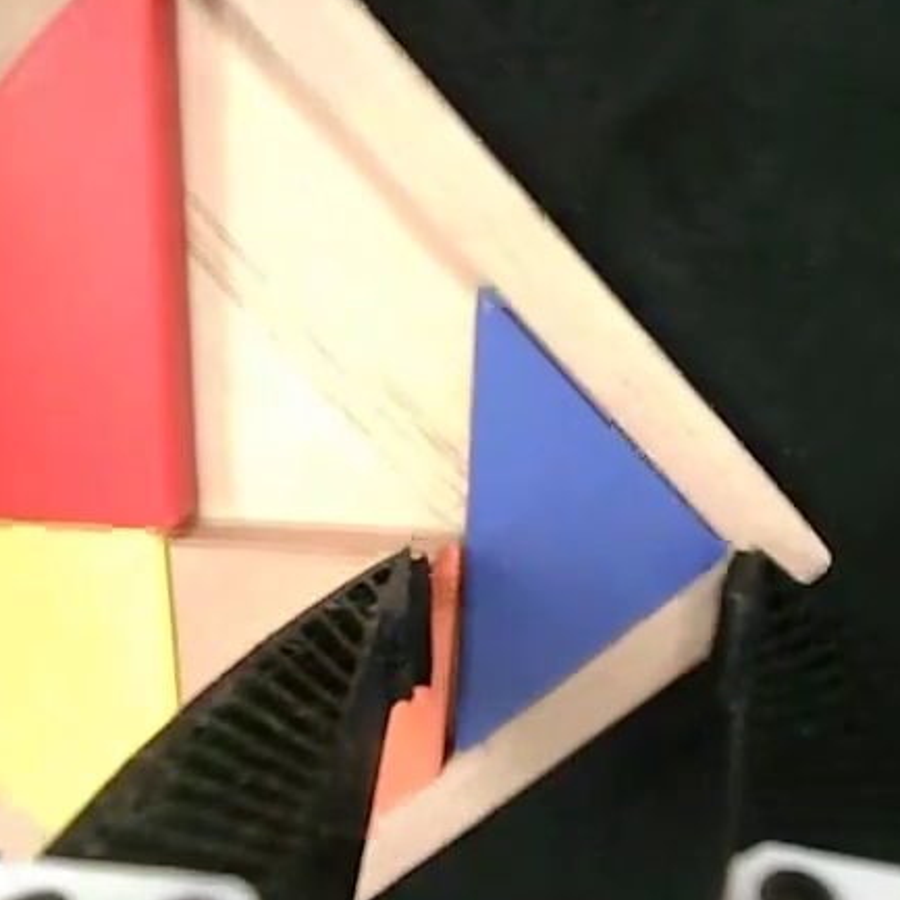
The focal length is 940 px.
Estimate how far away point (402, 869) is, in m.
0.15
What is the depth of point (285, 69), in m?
0.11
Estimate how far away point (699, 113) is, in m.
0.12
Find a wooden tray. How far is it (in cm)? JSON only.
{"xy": [553, 287], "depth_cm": 12.1}
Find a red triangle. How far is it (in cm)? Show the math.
Location: (36, 329)
Opposite edges: (20, 55), (20, 518)
Apparent size = 518 - 55 = 463 px
True size ~ 5.6 cm
Distance from the camera = focal length * true size / apparent size = 940 * 5.6 / 463 = 11.4 cm
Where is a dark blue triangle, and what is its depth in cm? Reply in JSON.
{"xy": [553, 516], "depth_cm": 13.0}
